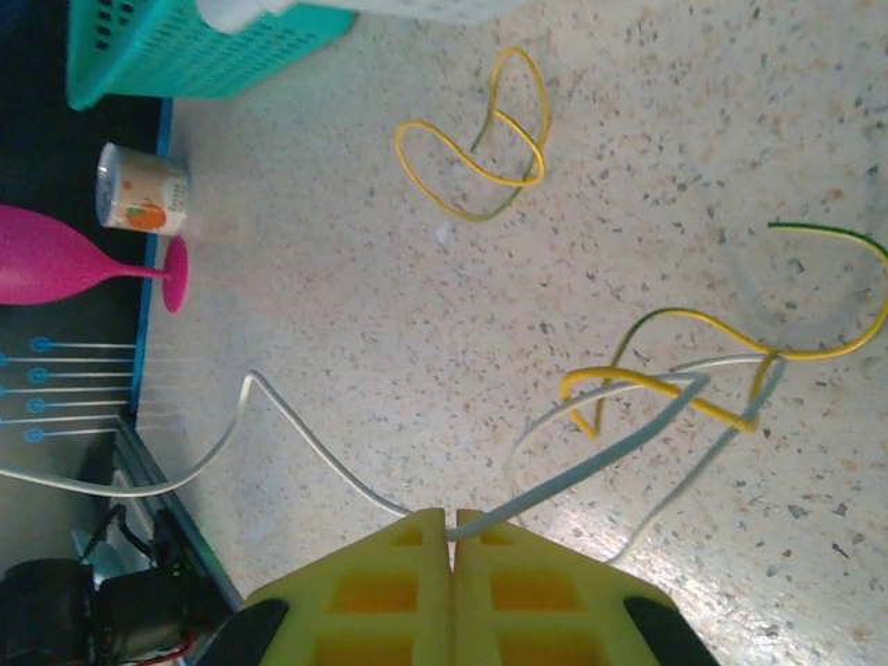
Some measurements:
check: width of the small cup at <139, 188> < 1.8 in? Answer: nope
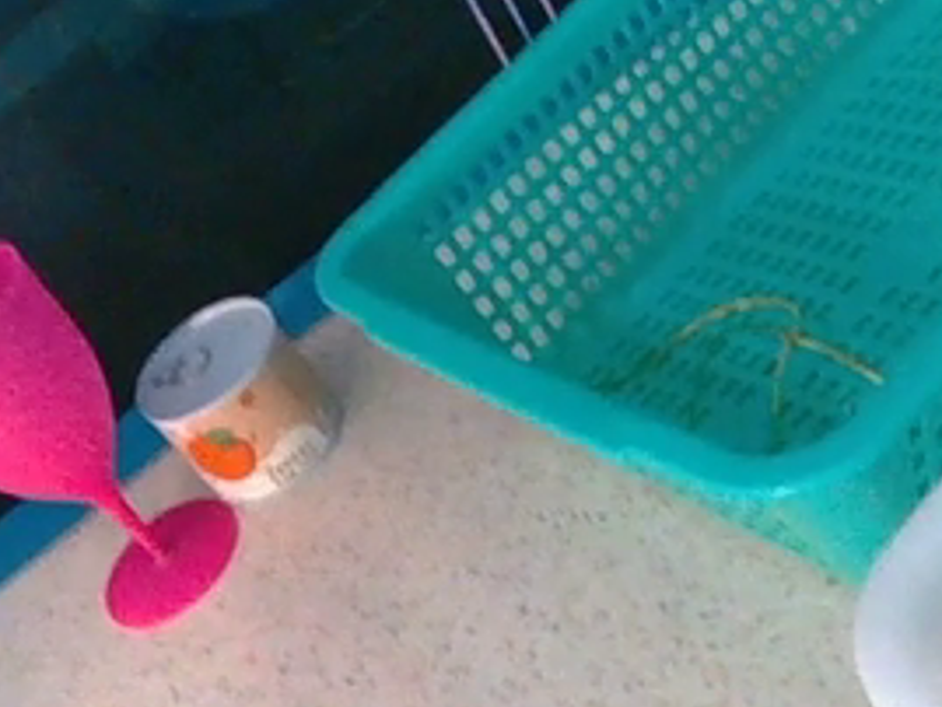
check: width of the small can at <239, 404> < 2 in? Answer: nope
